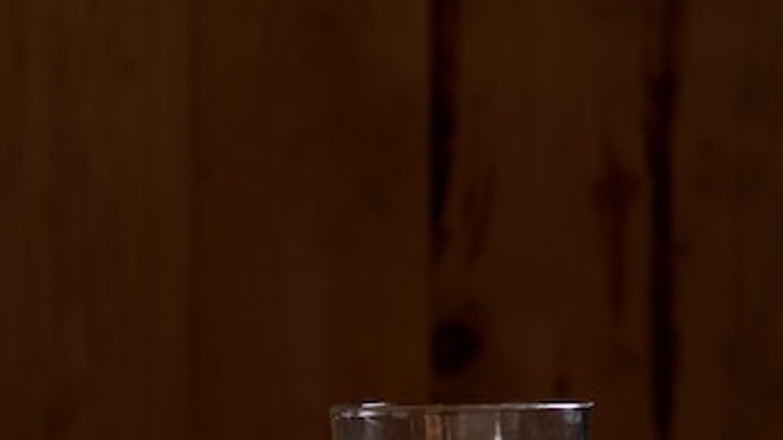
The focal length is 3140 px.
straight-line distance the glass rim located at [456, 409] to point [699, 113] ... 0.36 meters
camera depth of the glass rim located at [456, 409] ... 0.99 meters
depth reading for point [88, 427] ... 1.31 meters
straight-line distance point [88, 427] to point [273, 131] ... 0.14 meters
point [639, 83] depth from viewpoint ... 1.30 meters
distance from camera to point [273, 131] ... 1.30 meters
